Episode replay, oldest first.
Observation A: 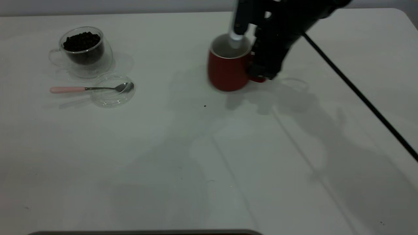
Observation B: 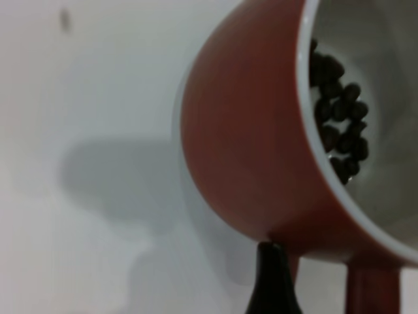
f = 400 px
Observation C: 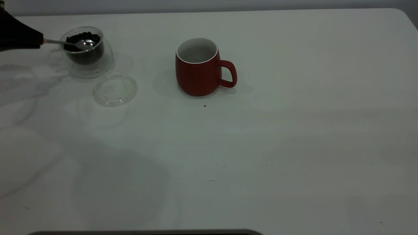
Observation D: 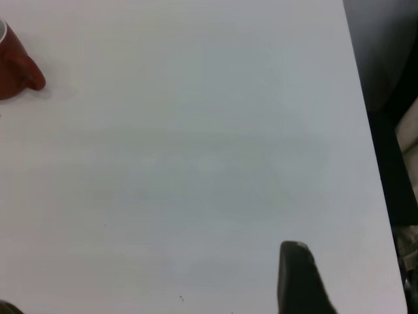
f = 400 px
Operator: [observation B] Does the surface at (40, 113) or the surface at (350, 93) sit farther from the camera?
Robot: The surface at (350, 93)
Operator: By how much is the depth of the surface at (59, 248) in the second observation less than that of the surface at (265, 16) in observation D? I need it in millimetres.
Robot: 520 mm
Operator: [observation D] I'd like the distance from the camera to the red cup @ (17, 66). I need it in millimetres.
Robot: Approx. 522 mm
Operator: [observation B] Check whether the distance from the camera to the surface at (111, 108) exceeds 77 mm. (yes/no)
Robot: Yes
